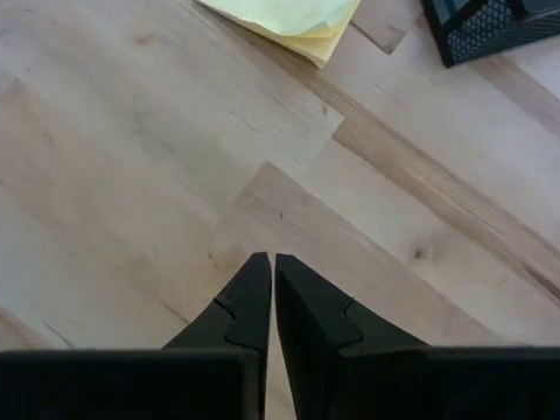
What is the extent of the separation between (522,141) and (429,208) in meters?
0.07

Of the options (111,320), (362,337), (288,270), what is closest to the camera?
(362,337)

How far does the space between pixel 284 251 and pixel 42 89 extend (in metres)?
0.14

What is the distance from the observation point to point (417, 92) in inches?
8.33

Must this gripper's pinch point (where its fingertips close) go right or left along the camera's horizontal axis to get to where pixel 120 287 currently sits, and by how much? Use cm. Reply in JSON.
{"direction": "left", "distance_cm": 7.6}

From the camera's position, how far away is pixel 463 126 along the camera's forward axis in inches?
8.46

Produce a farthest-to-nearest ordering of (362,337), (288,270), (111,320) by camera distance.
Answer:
1. (111,320)
2. (288,270)
3. (362,337)

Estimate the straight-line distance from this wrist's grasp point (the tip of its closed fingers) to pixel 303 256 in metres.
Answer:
0.08

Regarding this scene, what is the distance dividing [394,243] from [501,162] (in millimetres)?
76

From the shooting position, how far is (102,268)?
17.4 cm

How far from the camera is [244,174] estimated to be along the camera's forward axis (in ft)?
0.62

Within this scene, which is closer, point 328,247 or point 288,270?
point 288,270

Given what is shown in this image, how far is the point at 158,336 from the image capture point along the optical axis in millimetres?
176

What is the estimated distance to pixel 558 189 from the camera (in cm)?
22.2

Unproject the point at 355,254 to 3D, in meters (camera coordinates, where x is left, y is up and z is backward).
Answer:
(-0.038, -0.023, -0.198)

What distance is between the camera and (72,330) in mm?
169

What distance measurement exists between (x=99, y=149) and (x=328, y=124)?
11.6cm

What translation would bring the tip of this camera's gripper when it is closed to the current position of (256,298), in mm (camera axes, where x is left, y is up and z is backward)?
(5, 1, 33)

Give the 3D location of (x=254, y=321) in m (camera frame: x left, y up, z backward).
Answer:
(0.005, -0.020, -0.067)

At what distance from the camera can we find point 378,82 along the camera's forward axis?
20.8 centimetres

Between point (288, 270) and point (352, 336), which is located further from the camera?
point (288, 270)

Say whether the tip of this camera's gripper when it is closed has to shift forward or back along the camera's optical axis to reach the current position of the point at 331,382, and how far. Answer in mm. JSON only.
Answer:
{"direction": "back", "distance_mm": 45}

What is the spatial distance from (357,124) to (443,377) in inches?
7.04

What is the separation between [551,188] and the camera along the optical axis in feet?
0.73

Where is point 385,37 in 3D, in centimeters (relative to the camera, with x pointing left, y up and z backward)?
(-5.7, 9.3, -21.1)

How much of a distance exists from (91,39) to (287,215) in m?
0.13
